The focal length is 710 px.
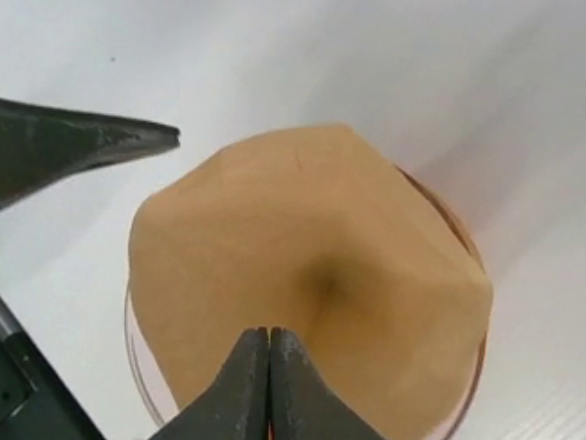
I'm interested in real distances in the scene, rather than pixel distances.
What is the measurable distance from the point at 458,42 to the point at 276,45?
0.11 metres

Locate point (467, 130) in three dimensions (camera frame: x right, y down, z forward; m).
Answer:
(0.100, -0.052, 0.418)

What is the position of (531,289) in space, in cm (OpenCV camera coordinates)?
(13.4, 3.9, 40.4)

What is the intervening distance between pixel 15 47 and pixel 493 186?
13.27 inches

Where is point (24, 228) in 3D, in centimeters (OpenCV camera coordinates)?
(-18.9, 0.5, 48.8)

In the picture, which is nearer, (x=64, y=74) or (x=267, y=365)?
(x=267, y=365)

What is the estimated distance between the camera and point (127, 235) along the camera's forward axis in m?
0.47

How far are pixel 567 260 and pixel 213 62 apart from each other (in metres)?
0.25

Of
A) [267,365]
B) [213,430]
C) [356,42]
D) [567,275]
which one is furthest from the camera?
[356,42]

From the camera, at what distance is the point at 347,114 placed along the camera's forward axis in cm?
43.6

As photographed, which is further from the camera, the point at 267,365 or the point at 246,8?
the point at 246,8

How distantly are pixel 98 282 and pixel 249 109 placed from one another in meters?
0.15

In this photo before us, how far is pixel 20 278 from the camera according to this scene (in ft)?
1.60

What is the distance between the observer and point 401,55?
0.43 m

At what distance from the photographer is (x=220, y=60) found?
0.46 meters

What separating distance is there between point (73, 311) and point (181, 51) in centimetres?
18.8

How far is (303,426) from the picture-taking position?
3.52 inches

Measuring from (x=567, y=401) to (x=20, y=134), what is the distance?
35.2 cm

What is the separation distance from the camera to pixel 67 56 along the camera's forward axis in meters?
0.49

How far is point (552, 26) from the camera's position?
0.41 m

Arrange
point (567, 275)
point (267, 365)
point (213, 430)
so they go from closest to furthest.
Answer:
1. point (213, 430)
2. point (267, 365)
3. point (567, 275)

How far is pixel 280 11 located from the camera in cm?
45.0
